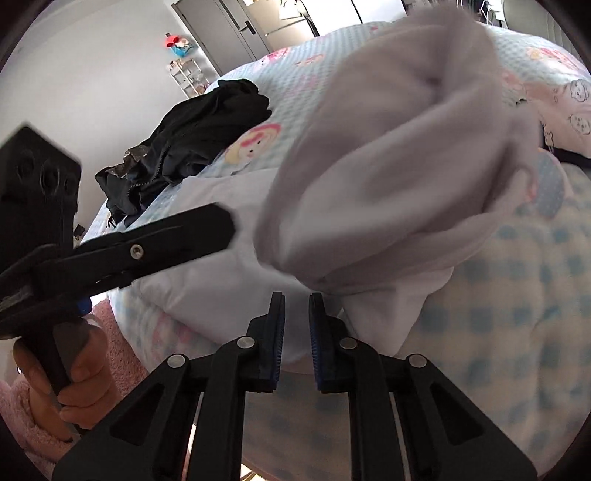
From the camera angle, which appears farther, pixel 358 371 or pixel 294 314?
pixel 294 314

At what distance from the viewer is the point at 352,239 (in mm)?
72

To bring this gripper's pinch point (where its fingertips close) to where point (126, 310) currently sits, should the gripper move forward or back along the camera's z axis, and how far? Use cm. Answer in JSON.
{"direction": "forward", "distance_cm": 8.4}

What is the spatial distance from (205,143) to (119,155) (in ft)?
7.12

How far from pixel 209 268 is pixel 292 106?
1.205 feet

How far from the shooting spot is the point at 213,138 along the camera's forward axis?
0.36 metres

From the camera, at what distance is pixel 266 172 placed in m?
0.23

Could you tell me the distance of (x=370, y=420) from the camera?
44mm

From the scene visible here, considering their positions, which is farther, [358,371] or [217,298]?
[217,298]

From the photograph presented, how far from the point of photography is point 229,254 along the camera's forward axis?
0.18 meters

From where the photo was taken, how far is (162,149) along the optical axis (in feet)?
1.11

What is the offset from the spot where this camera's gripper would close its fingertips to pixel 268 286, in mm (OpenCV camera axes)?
(-19, -6, 20)

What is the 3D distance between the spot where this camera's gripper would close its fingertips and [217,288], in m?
0.07

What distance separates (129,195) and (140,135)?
2.16 m

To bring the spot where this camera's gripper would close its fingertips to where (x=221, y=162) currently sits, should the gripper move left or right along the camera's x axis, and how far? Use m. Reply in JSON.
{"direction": "left", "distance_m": 0.121}

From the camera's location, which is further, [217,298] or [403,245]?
[217,298]

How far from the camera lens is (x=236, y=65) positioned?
220.0 cm

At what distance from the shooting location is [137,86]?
155.9cm

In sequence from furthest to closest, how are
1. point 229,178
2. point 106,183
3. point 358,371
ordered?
point 106,183
point 229,178
point 358,371

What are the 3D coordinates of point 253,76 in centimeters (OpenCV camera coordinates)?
(-18.6, -71.9, 79.6)

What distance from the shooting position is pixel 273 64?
0.78 metres

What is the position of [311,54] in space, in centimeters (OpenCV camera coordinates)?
(5.8, -70.5, 64.7)

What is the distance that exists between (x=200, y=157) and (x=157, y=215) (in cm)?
12.1

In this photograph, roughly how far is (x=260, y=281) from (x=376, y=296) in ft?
0.27

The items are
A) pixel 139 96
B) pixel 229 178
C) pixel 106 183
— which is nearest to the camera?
pixel 229 178

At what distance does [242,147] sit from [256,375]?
35.2 cm

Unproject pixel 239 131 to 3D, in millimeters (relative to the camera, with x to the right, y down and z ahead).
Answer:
(-106, -208, 389)
